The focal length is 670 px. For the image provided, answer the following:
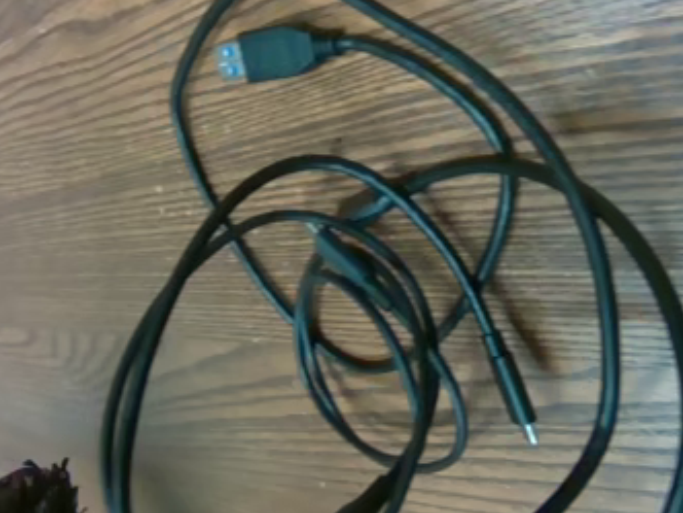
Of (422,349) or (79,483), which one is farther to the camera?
(79,483)

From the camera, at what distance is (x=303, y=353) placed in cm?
28.7

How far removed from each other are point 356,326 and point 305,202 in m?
0.05

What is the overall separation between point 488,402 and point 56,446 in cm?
47.6

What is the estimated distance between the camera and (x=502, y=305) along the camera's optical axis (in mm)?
211

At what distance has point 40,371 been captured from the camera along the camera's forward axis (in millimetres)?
531

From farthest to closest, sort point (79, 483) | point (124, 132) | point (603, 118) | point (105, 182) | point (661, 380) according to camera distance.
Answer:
point (79, 483)
point (105, 182)
point (124, 132)
point (661, 380)
point (603, 118)

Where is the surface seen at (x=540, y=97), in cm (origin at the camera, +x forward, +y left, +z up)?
(17.3, -5.3, 4.2)

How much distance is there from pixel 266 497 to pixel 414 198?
235mm

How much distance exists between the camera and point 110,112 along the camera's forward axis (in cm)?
30.7

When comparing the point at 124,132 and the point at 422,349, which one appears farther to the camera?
the point at 124,132

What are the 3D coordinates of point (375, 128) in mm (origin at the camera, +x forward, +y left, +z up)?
(213, -11, 41)

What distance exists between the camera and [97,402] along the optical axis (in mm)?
479

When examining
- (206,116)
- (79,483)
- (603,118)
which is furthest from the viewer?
(79,483)

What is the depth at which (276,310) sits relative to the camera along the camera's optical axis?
11.51 inches

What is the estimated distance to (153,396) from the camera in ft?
1.37

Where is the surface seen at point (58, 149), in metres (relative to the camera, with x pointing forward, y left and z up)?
(0.353, 0.142, 0.054)

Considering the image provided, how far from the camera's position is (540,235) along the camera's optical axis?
19.1 cm

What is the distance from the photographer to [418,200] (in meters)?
0.21

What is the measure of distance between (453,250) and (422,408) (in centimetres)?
6.7

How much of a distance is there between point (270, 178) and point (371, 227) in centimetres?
4.3

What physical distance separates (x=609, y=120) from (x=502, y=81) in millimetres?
31

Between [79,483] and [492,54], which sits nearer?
[492,54]
